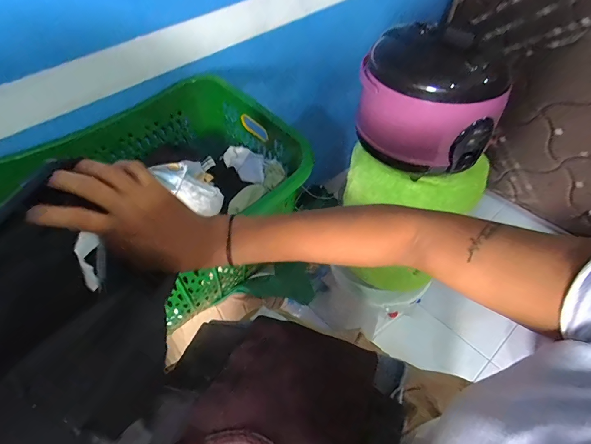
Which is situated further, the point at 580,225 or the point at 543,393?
the point at 580,225

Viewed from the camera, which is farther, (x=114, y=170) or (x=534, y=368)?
(x=114, y=170)

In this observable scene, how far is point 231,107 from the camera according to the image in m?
0.793

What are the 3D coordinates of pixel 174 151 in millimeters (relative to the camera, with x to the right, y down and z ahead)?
(-312, -182, 890)

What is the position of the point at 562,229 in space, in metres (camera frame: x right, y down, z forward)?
(1.008, 0.029, 1.301)

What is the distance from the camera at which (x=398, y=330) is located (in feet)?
3.485

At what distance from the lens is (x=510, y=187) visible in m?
1.372

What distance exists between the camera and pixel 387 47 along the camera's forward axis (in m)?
0.596

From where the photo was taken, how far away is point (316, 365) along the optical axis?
441 mm

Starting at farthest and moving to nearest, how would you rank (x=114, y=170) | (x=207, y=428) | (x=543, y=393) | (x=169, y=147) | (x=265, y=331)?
(x=169, y=147)
(x=265, y=331)
(x=207, y=428)
(x=114, y=170)
(x=543, y=393)

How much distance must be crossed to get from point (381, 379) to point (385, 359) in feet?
0.090

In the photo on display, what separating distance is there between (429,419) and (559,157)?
1207 millimetres

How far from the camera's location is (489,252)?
0.938 feet

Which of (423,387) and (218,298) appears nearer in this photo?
(423,387)

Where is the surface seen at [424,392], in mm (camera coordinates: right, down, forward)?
(184, 242, 490)

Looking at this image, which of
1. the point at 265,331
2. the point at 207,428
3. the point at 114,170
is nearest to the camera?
the point at 114,170

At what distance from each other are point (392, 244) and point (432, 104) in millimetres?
282

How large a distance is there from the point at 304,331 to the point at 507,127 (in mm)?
1186

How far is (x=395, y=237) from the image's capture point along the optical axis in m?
0.347

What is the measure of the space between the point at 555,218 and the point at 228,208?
1295mm

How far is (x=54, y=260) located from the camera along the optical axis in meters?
0.275

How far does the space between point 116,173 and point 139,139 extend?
57.8 centimetres

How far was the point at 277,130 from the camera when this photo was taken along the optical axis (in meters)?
0.732
